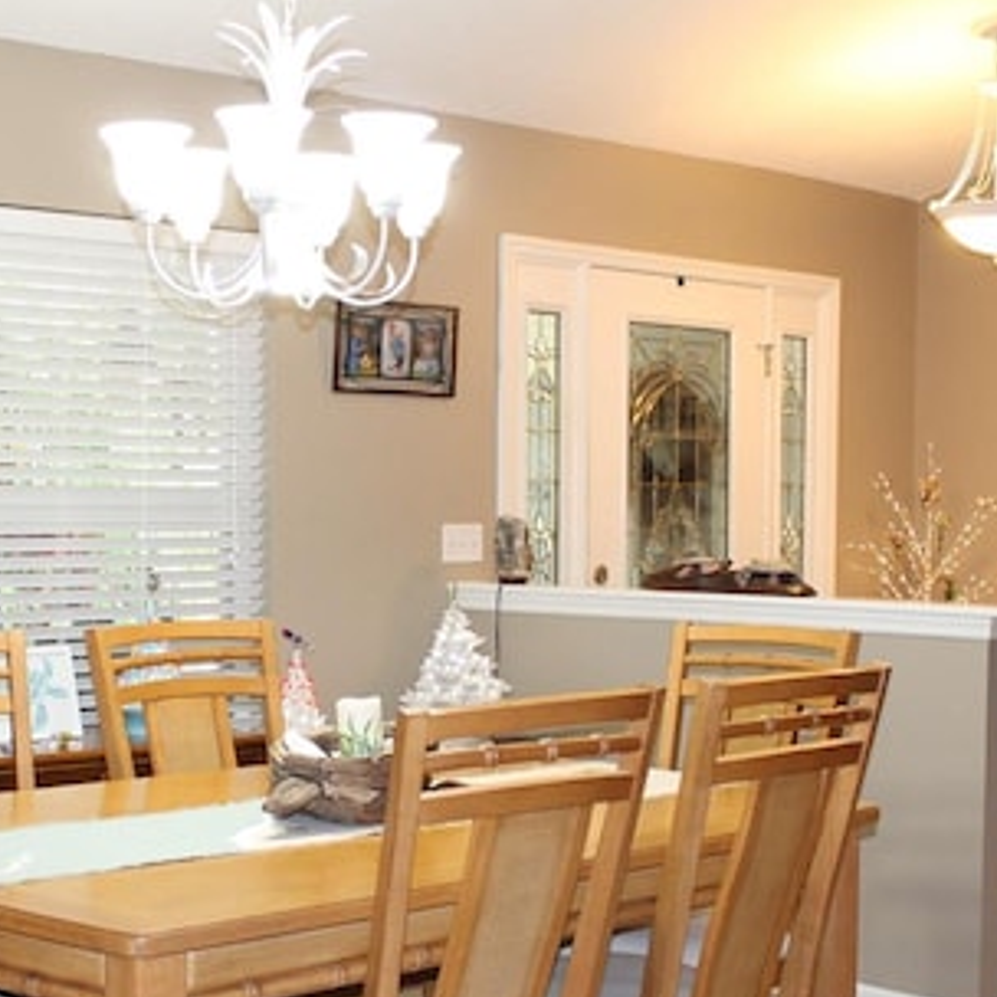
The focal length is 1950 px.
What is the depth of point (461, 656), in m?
4.988
